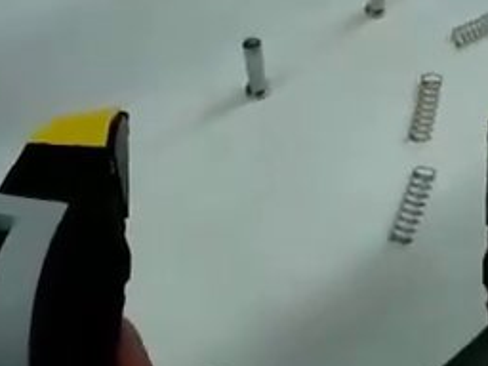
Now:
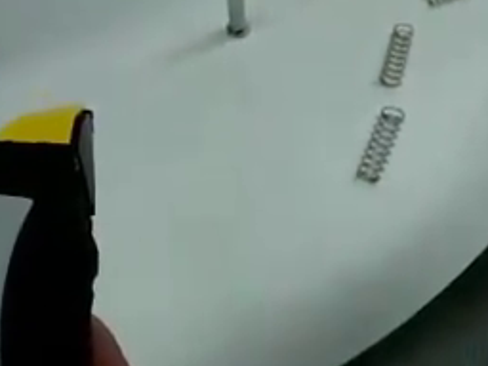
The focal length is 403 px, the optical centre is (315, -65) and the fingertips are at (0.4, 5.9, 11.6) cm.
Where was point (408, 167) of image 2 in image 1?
[439, 224]
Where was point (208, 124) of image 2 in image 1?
[235, 193]
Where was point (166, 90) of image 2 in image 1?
[189, 158]
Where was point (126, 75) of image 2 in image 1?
[146, 142]
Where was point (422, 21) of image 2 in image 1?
[449, 67]
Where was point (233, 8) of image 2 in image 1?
[252, 69]
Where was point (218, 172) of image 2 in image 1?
[248, 241]
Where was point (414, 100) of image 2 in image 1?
[444, 154]
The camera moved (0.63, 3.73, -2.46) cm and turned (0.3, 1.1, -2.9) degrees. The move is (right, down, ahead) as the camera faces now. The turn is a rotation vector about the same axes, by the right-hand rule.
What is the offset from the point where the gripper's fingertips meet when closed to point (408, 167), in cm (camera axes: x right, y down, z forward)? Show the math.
In image 1: (439, 224)
Lens distortion: too large to triangulate
Depth ~ 21.7 cm
Right of the camera ~ 5.7 cm
Down from the camera ~ 14.4 cm
Offset = (right, down, depth) - fingertips = (5.7, 14.4, 21.7) - (0.4, 5.9, 11.6) = (5.3, 8.5, 10.1) cm
Between the fingers? no
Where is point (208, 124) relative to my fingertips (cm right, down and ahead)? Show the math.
In image 1: (235, 193)
Lens distortion: too large to triangulate
Depth ~ 22.9 cm
Right of the camera ~ -6.8 cm
Down from the camera ~ 11.9 cm
Offset = (right, down, depth) - fingertips = (-6.8, 11.9, 22.9) - (0.4, 5.9, 11.6) = (-7.2, 6.0, 11.3) cm
Between the fingers? no
